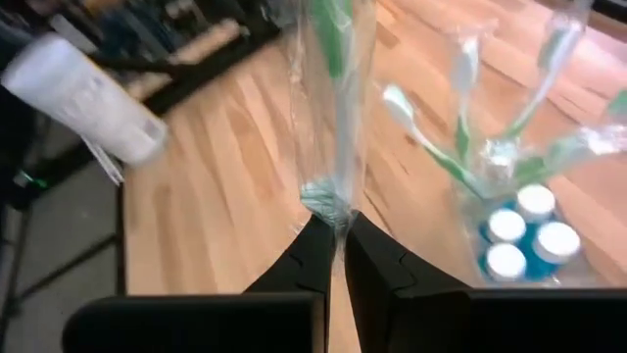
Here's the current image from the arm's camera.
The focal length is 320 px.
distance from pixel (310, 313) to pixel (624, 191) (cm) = 38.1
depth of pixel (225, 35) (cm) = 70.7
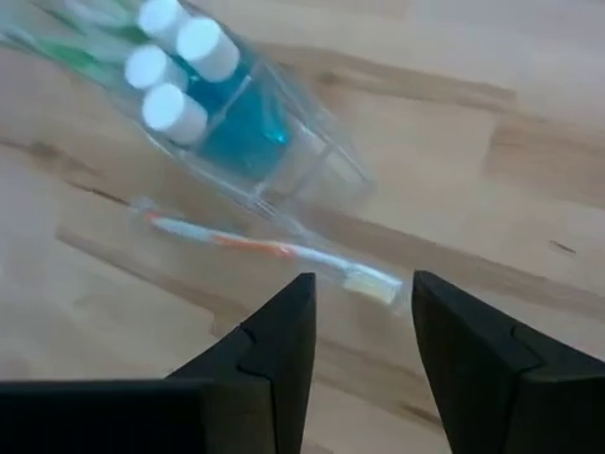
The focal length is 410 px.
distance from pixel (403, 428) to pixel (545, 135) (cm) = 18.0
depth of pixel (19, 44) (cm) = 38.4
